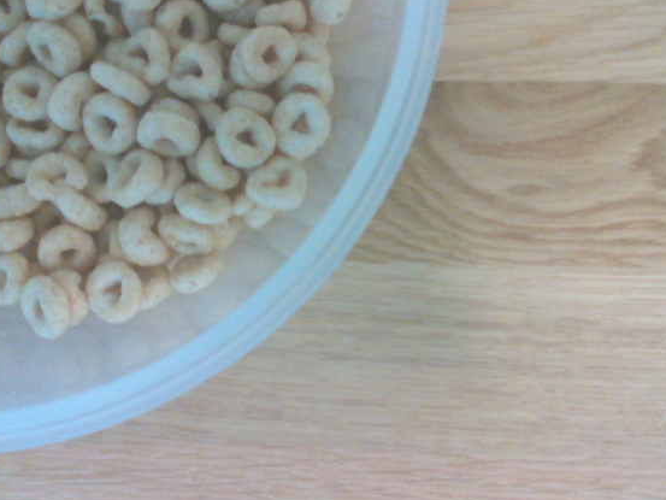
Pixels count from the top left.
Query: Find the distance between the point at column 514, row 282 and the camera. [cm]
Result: 19.5 cm
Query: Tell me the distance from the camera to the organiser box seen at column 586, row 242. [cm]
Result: The camera can't see the organiser box from here.
